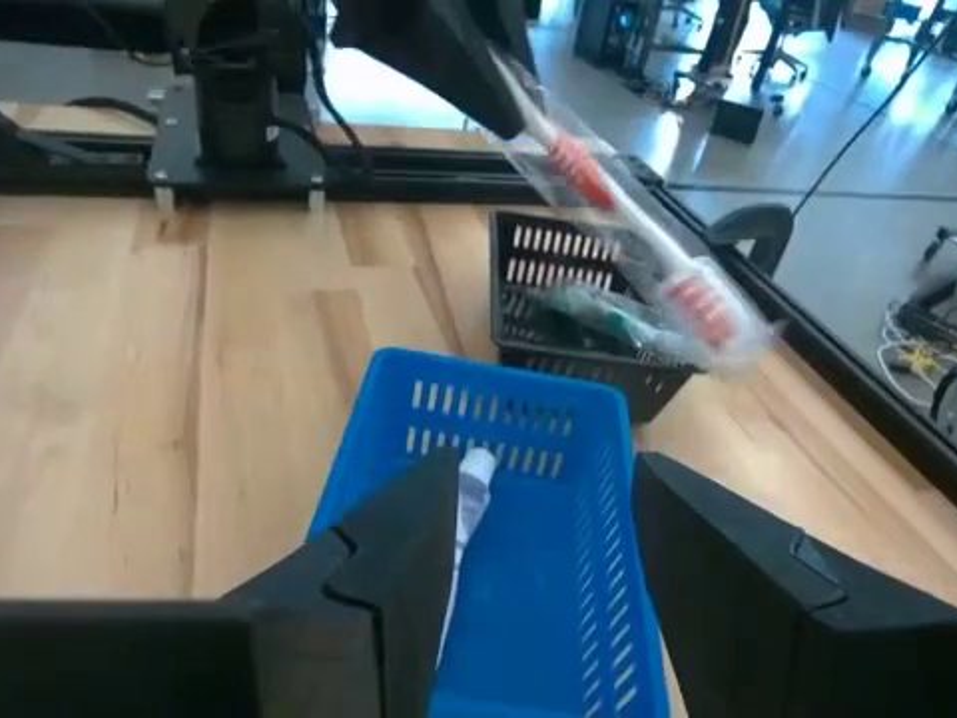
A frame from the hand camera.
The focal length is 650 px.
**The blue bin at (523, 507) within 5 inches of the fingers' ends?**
nope

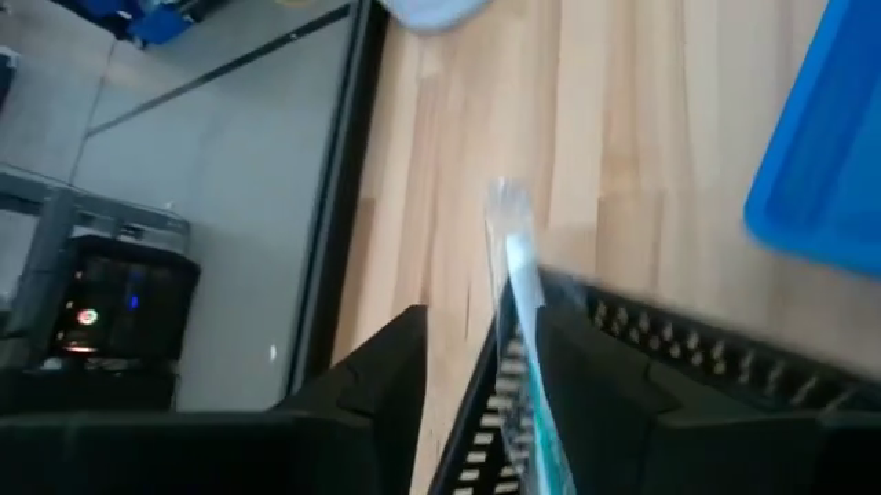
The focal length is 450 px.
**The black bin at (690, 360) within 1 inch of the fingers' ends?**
nope

